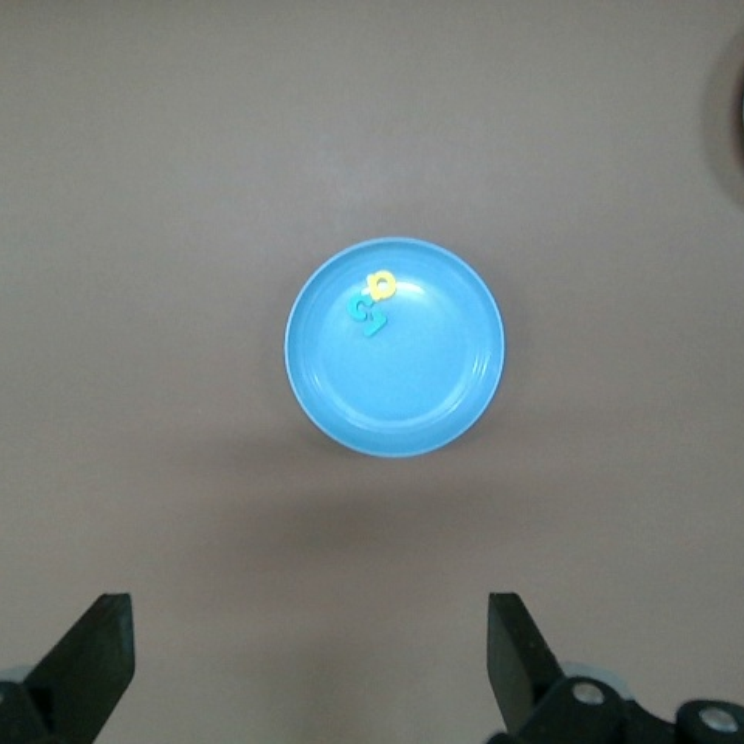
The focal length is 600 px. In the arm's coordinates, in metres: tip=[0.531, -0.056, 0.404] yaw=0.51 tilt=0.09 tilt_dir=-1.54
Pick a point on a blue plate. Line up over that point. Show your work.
Blue plate: at (396, 332)
Where the gripper would land: (357, 373)
Error right in the picture ≈ 0.036 m
Error up in the picture ≈ 0.038 m
Picture right, in the arm's axes = (cos(yaw), sin(yaw)) = (cos(0.51), sin(0.51)) = (0.873, 0.488)
Picture up, in the arm's axes = (-sin(yaw), cos(yaw)) = (-0.488, 0.873)
Move = error right * picture right + error up * picture up = 0.036 * (0.873, 0.488) + 0.038 * (-0.488, 0.873) = (0.013, 0.051) m
Goal = tip + move = (0.531, -0.056) + (0.013, 0.051) = (0.544, -0.005) m
Length of the move = sqrt(0.013^2 + 0.051^2) = 0.053 m
Lined up to begin with (within 0.02 m)? 0.053 >= 0.02, so no
